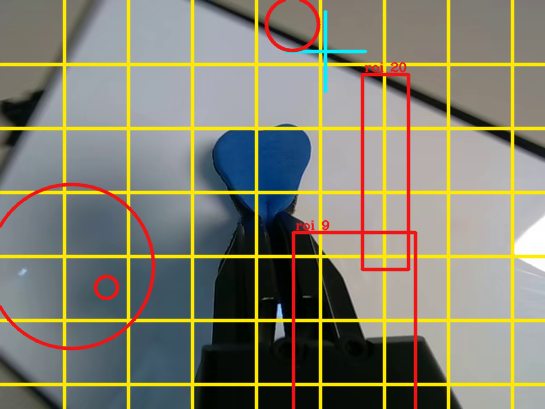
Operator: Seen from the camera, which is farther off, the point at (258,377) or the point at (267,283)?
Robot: the point at (267,283)
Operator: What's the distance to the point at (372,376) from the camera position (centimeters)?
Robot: approximately 6.1cm
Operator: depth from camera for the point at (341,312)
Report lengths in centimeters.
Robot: approximately 7.8cm
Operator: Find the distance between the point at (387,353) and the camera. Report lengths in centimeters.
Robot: approximately 6.6cm
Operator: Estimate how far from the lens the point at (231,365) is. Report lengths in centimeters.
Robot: approximately 6.3cm
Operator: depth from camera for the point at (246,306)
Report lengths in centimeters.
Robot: approximately 7.7cm
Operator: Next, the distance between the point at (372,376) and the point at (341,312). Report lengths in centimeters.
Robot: approximately 1.8cm
